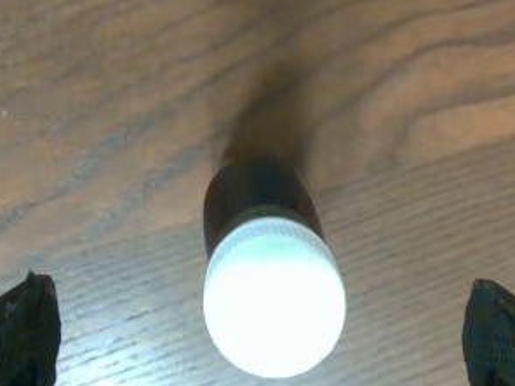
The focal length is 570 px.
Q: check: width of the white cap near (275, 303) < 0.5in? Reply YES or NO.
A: NO.
